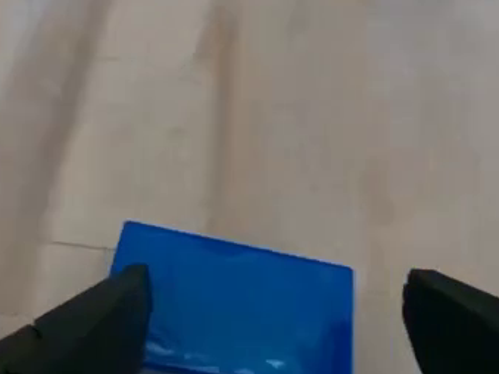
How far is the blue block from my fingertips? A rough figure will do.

7 mm

